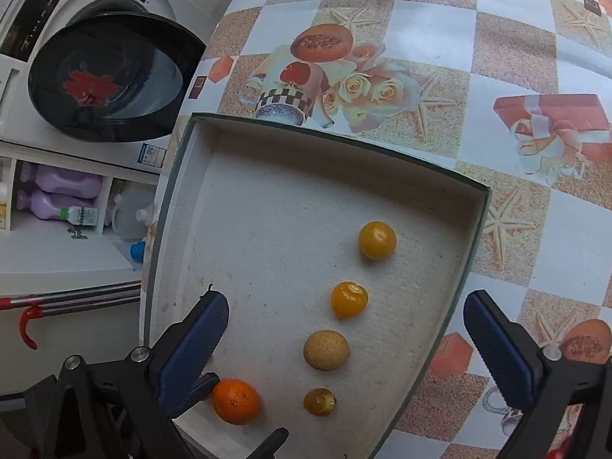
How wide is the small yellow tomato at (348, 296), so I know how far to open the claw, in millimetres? 21 millimetres.
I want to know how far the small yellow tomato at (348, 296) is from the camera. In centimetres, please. 15.3 centimetres.
